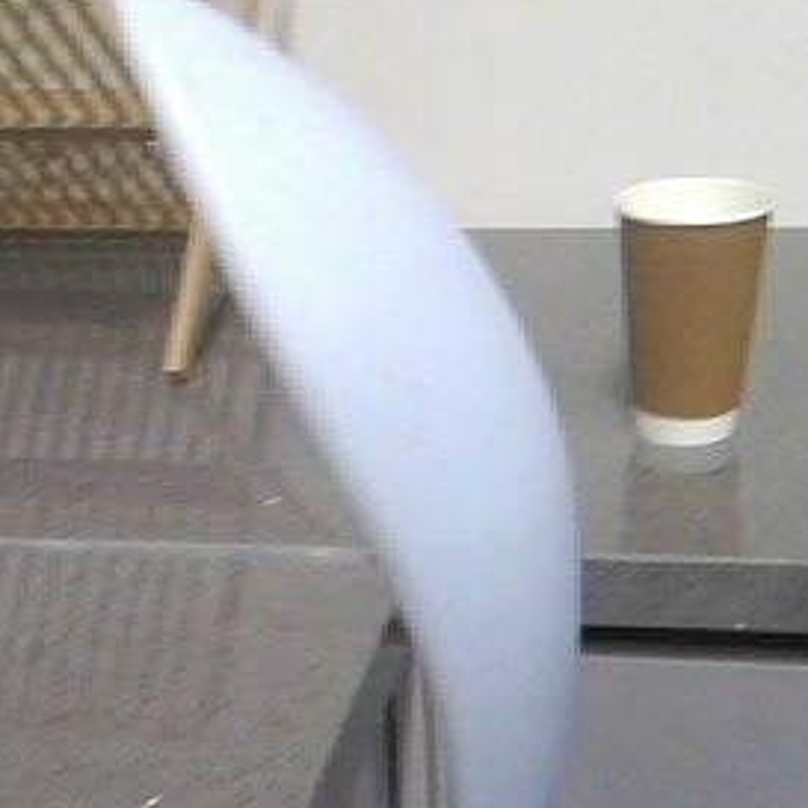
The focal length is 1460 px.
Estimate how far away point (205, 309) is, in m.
1.048
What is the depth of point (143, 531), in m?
0.751
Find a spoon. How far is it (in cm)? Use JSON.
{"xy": [395, 344], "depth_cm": 9.4}
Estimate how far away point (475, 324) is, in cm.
9.9
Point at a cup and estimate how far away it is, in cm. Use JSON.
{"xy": [691, 232], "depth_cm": 74.6}
